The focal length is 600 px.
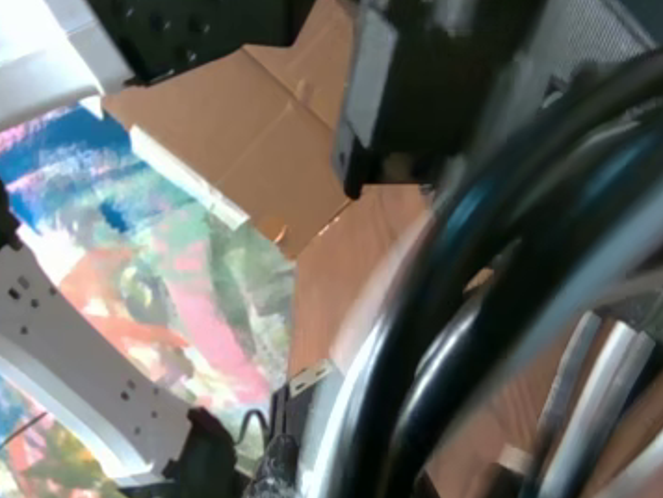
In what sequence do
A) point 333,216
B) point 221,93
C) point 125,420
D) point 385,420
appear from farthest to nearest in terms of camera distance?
1. point 333,216
2. point 221,93
3. point 125,420
4. point 385,420

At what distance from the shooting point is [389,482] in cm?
7.0

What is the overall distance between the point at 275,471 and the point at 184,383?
3.892 ft

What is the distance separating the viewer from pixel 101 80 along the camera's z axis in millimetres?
220

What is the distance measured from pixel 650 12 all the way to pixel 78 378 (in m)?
0.394

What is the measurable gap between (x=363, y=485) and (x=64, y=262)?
1109mm

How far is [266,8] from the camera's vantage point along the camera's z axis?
0.621ft

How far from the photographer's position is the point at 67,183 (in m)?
0.989

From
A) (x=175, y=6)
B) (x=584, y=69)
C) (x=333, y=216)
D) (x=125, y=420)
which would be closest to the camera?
(x=584, y=69)

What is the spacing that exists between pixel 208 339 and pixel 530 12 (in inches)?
43.13

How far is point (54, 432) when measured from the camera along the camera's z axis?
1.293m

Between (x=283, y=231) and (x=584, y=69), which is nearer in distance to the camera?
(x=584, y=69)

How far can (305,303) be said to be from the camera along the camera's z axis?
2.833 feet

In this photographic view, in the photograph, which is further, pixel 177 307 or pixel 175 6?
pixel 177 307

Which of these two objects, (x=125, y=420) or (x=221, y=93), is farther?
(x=221, y=93)

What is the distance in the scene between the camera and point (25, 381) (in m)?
0.380

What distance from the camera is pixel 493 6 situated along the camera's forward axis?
110mm

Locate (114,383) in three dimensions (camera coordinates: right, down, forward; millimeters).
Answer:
(-156, 96, 424)

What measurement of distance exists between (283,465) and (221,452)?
0.432 m

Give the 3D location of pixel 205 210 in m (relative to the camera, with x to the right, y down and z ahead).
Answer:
(-0.212, -0.063, 1.012)

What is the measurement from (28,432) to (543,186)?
57.65 inches

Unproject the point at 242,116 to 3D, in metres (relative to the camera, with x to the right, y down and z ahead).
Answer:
(-0.135, -0.200, 0.919)

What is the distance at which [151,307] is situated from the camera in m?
1.117
